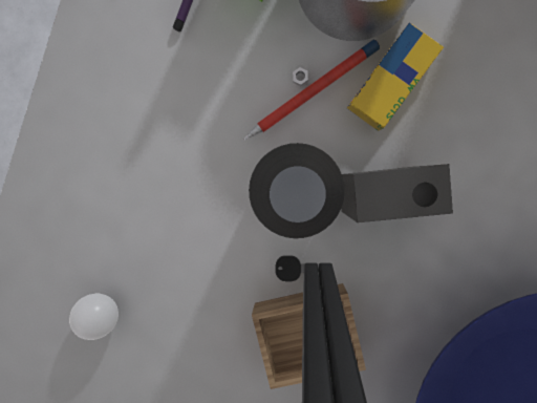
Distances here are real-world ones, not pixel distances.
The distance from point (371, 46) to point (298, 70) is 64 millimetres.
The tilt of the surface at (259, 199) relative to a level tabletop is 56°.
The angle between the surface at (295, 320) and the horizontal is 0°.
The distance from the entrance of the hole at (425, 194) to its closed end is 10 millimetres.
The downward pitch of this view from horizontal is 85°.
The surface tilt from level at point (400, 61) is 0°.
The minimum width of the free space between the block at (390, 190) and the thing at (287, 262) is 51 millimetres.
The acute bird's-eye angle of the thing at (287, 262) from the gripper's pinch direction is 0°.
